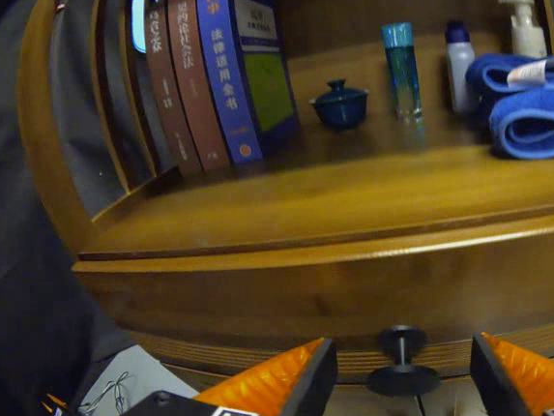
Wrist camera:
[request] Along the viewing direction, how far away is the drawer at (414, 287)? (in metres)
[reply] 0.130 metres.
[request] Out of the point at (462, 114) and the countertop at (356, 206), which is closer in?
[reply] The countertop at (356, 206).
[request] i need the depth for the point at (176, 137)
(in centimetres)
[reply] 37.4 centimetres.
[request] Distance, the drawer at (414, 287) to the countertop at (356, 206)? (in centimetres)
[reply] 6.1 centimetres.
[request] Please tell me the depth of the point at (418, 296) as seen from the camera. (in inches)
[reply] 5.2 inches.
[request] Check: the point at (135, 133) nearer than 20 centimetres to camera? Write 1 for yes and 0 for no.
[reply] 0
